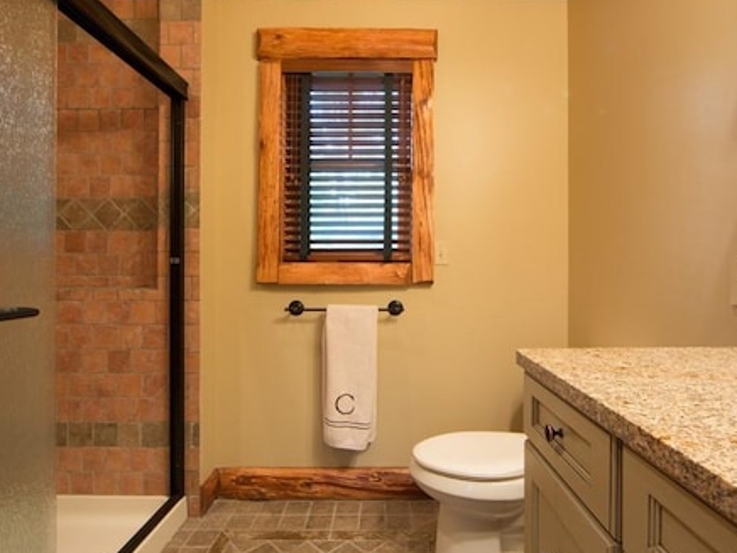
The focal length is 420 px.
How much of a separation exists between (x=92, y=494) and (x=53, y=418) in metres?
0.90

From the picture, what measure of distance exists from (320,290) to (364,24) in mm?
1241

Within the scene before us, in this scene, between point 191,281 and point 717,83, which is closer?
point 717,83

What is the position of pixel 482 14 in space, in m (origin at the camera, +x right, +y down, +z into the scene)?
(0.53, -1.22, 1.90)

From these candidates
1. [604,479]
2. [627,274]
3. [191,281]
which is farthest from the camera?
[191,281]

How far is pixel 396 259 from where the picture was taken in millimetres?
1931

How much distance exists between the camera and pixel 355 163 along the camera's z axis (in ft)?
6.34

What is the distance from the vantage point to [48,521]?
1.10 metres

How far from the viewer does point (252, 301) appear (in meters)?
1.96

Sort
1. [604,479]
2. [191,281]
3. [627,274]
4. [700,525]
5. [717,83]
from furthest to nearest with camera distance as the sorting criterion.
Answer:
[191,281] > [627,274] > [717,83] > [604,479] > [700,525]

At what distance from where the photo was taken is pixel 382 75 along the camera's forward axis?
1933 millimetres

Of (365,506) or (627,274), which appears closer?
(627,274)

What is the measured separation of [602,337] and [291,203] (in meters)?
1.44

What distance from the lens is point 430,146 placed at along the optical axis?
189cm

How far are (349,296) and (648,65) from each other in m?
1.41

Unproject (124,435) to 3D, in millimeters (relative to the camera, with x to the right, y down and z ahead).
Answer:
(-1010, 658, 1785)

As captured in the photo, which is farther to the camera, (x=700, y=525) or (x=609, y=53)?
(x=609, y=53)

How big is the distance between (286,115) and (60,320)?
130cm

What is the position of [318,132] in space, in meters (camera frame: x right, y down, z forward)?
(-0.23, -0.67, 1.94)

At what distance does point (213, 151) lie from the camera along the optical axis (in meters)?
1.90

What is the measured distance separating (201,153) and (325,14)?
2.83 ft

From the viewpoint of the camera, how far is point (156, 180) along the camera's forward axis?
6.32 feet

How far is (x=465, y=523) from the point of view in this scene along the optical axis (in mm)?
1392
